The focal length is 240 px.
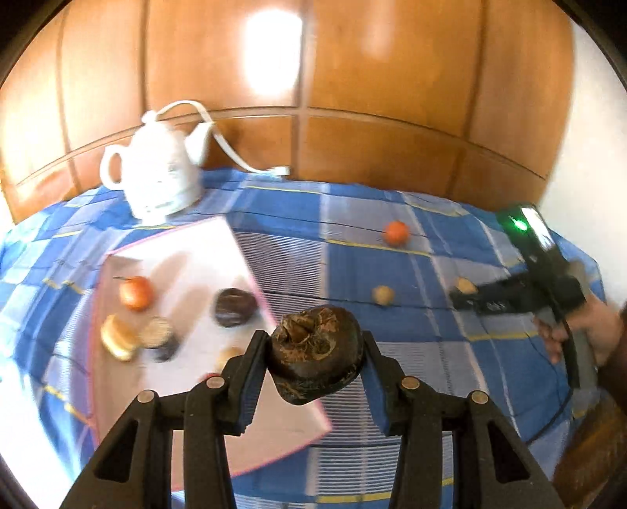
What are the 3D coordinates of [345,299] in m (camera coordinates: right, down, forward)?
(0.038, 0.030, 0.266)

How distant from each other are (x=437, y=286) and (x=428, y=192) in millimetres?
334

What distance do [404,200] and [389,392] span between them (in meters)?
0.467

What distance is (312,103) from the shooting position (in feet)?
1.311

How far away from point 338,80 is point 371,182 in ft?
0.811

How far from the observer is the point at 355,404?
0.177m

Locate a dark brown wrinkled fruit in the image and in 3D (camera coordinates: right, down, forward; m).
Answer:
(314,358), at (0.001, 0.033, 0.089)

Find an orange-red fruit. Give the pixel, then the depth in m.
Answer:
(135,293), 0.206 m

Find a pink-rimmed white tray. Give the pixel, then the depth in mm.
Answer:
(188,250), 297 mm

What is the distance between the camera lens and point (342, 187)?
1.564ft

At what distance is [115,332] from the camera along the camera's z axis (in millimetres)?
169

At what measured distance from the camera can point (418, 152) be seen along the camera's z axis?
45.5cm

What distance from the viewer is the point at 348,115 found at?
41.6cm

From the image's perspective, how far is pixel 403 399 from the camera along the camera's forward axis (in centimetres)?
6.7

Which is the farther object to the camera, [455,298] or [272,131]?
[272,131]

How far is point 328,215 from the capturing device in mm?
394

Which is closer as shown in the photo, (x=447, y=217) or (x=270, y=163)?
(x=447, y=217)

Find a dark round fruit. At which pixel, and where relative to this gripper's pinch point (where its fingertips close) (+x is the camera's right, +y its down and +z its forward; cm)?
[235, 307], offset (-6.9, -0.3, 7.9)

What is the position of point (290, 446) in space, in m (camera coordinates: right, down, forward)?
(-0.016, 0.130, 0.147)

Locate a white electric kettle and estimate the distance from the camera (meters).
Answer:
[157,175], 0.304 meters

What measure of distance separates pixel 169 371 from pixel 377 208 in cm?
41.0

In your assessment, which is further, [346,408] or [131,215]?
[131,215]
